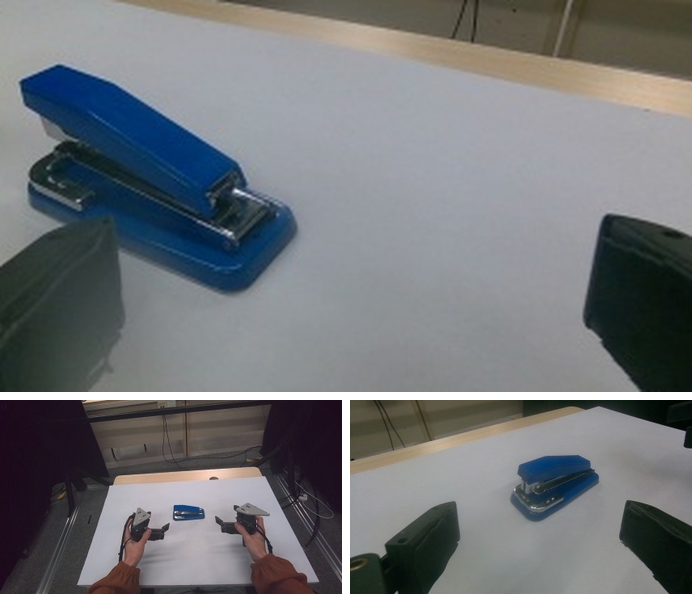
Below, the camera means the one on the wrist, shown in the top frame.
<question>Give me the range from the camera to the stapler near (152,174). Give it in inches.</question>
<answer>That's 7.8 in.</answer>
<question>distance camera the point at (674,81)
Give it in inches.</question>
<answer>Close to 15.1 in.</answer>
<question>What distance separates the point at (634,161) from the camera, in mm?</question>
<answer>Around 266 mm.</answer>
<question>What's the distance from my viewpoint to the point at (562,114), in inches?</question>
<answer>Looks like 11.9 in.</answer>
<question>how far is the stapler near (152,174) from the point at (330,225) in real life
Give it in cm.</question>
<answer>The distance is about 8.0 cm.</answer>
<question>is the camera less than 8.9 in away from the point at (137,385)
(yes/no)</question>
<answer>Yes</answer>
